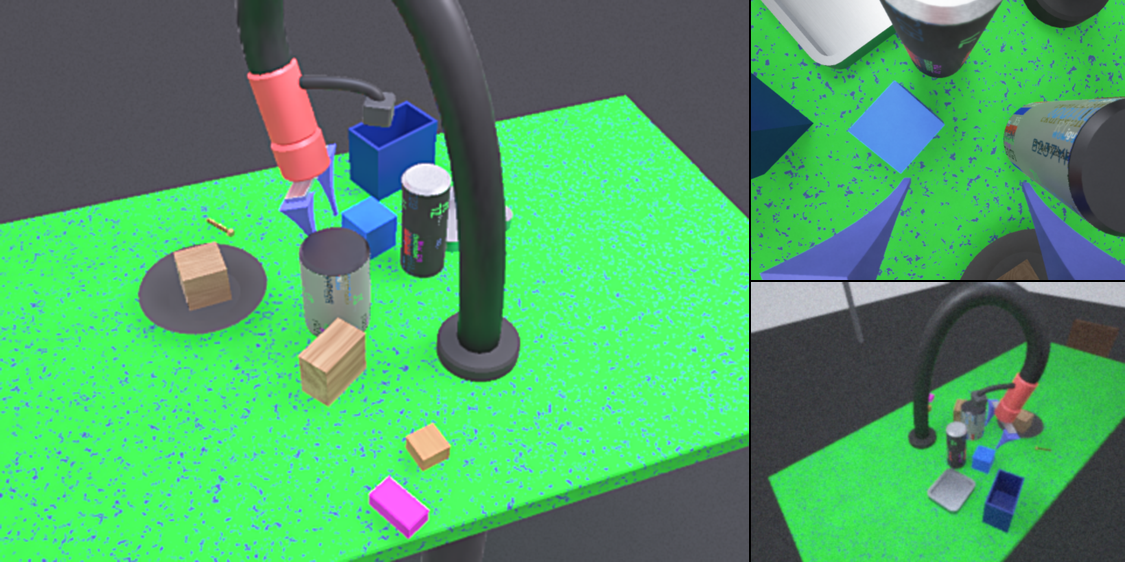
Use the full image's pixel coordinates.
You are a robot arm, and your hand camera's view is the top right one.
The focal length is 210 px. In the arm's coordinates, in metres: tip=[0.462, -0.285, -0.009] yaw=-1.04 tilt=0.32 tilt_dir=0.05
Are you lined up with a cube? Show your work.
Cube: pixel (897, 126)
Spot straight below the gripper: (958, 162)
Error right in the picture ≈ -0.049 m
Error up in the picture ≈ 0.038 m
Picture right, in the arm's axes = (cos(yaw), sin(yaw)) = (cos(-1.04), sin(-1.04)) = (0.506, -0.862)
Picture up, in the arm's axes = (-sin(yaw), cos(yaw)) = (0.862, 0.506)
Move = error right × picture right + error up × picture up = -0.049 × (0.506, -0.862) + 0.038 × (0.862, 0.506) = (0.008, 0.061) m
Goal = tip + move = (0.462, -0.285) + (0.008, 0.061) = (0.470, -0.224) m
Length of the move = √(0.008² + 0.061²) = 0.062 m
Lined up (within 0.02 m)? 0.062 ≥ 0.02, so no
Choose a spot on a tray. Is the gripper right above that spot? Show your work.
Tray: pixel (821, 4)
Spot straight below the gripper: (958, 162)
Error right in the picture ≈ -0.122 m
Error up in the picture ≈ 0.139 m
Picture right, in the arm's axes = (cos(yaw), sin(yaw)) = (cos(-1.04), sin(-1.04)) = (0.506, -0.862)
Picture up, in the arm's axes = (-sin(yaw), cos(yaw)) = (0.862, 0.506)
Move = error right × picture right + error up × picture up = -0.122 × (0.506, -0.862) + 0.139 × (0.862, 0.506) = (0.058, 0.175) m
Goal = tip + move = (0.462, -0.285) + (0.058, 0.175) = (0.520, -0.110) m
Length of the move = √(0.058² + 0.175²) = 0.184 m
Lined up (within 0.02 m)? 0.184 ≥ 0.02, so no
